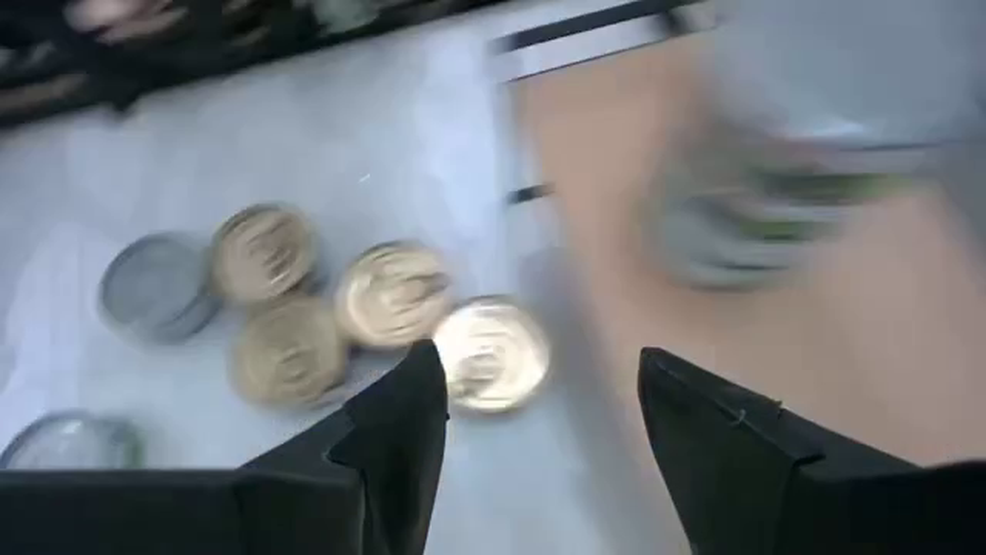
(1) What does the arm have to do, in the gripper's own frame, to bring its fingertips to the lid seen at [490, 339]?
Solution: 1.9 cm left, then 11.3 cm down, then 23.1 cm forward
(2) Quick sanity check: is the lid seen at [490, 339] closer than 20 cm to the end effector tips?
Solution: no
